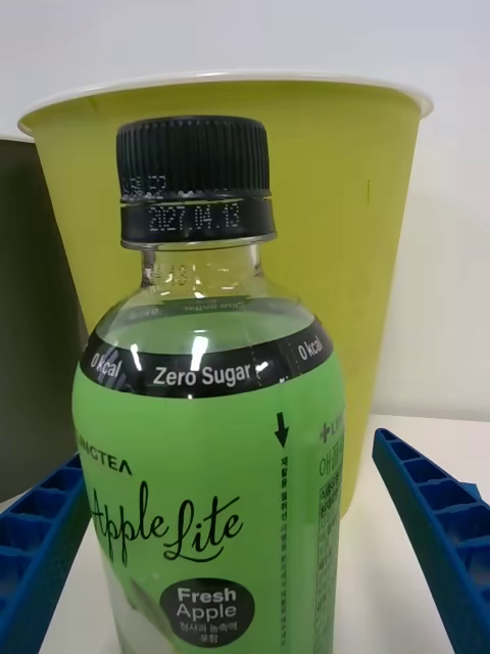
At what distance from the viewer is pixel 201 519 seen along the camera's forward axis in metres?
0.07

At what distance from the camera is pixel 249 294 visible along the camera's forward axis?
0.264 ft

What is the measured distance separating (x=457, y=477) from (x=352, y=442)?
0.11m

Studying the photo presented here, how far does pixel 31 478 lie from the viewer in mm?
286

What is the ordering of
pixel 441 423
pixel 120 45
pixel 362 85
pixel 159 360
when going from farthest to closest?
1. pixel 441 423
2. pixel 120 45
3. pixel 362 85
4. pixel 159 360

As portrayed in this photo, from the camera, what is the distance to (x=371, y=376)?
22.5 centimetres

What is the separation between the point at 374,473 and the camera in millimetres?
287

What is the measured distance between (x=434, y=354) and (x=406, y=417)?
0.06m

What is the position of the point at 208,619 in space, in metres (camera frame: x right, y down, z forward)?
(-0.007, 0.059, 0.080)

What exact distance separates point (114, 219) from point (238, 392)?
109 millimetres

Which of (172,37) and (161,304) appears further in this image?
(172,37)

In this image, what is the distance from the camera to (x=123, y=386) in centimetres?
7.2

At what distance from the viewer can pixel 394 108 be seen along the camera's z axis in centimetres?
14.8

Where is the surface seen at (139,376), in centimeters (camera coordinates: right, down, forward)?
(-1.8, 0.9, 7.1)

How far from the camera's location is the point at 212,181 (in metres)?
0.07

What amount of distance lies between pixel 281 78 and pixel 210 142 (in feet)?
0.24

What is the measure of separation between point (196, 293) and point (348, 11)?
0.29 meters

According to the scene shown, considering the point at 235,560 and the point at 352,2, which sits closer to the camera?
the point at 235,560

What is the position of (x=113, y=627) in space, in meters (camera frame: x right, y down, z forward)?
(-0.062, 0.144, 0.191)

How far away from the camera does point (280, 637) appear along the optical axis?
0.287 feet

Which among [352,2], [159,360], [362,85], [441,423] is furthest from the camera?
[441,423]
